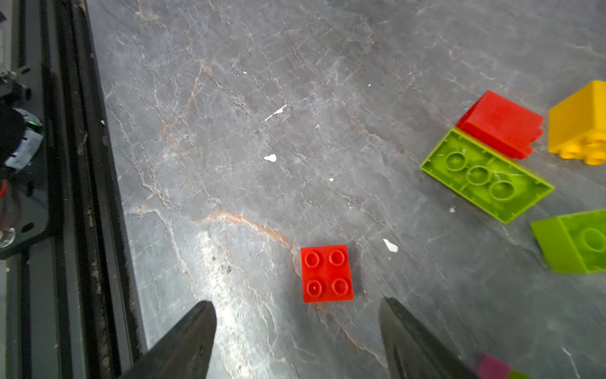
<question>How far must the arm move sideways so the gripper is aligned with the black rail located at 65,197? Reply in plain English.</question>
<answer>Approximately 21.0 cm left.</answer>
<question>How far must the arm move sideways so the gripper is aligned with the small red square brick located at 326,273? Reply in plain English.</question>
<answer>Approximately 1.9 cm right.</answer>
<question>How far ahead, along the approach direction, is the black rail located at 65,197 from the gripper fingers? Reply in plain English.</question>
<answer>Something like 10.3 cm.</answer>
